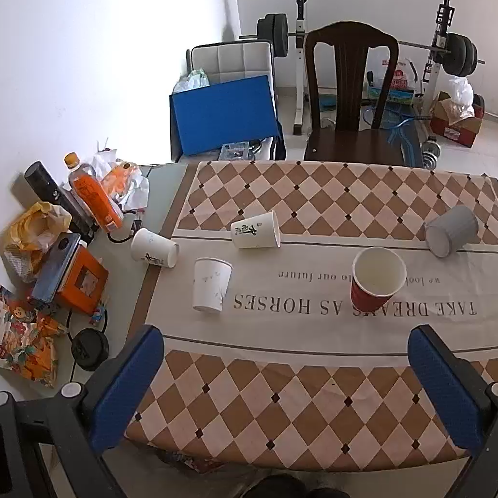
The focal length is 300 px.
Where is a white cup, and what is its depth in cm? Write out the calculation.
Position in the image: (211, 285)
Edge pixels: (205, 310), (214, 258)
Apparent size = sqrt((214 - 205)^2 + (310 - 258)^2) = 53 px
Physical size: about 9.5 cm
Depth = focal length * physical size / apparent size = 300 * 9.5 / 53 = 53.8 cm
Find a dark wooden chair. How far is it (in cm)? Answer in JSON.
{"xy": [352, 101], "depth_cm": 124.7}
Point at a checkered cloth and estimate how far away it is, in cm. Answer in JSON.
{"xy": [330, 386], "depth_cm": 44.9}
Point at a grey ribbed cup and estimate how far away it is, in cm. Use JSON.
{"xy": [451, 231], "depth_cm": 52.1}
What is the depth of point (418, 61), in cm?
189.5
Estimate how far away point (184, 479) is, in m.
0.642
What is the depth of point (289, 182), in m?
0.717
